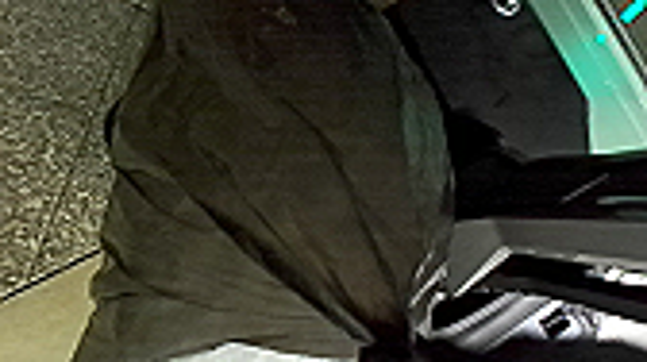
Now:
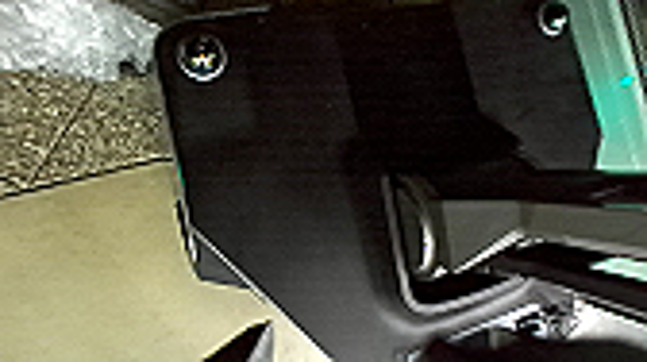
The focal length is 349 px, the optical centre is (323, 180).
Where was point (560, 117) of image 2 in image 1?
[538, 94]
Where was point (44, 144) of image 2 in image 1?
[33, 238]
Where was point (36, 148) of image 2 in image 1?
[27, 243]
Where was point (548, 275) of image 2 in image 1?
[546, 289]
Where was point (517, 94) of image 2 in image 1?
[487, 82]
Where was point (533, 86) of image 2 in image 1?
[502, 70]
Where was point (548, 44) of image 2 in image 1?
[507, 23]
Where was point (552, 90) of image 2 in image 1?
[523, 69]
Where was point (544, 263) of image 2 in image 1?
[540, 276]
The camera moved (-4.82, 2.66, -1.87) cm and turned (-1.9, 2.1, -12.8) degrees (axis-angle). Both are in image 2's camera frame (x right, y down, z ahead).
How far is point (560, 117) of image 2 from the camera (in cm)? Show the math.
In image 1: (538, 94)
Lens distortion: small
Corrected for the turn = (538, 94) rotated by (1.9, -2.1, 12.8) degrees = (537, 132)
Disparity in x = 537 - 560 = -23 px
Pixels from centre = 537 - 323 = 214 px
Depth = (focal length * move right - pixels from centre * move ahead) / disparity = (349 * (-4.82) - 214 * (-1.87)) / (-23) = (-1682.18 - (-400.18)) / (-23) = -1282 / (-23) = 55.7 cm
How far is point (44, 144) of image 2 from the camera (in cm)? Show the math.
In image 1: (33, 238)
Lens distortion: small
Corrected for the turn = (33, 238) rotated by (1.9, -2.1, 12.8) degrees = (7, 159)
Disparity in x = 7 - 44 = -37 px
Pixels from centre = 7 - 323 = -316 px
Depth = (focal length * move right - pixels from centre * move ahead) / disparity = (349 * (-4.82) - (-316) * (-1.87)) / (-37) = (-1682.18 - 590.92) / (-37) = -2273.1 / (-37) = 61.4 cm
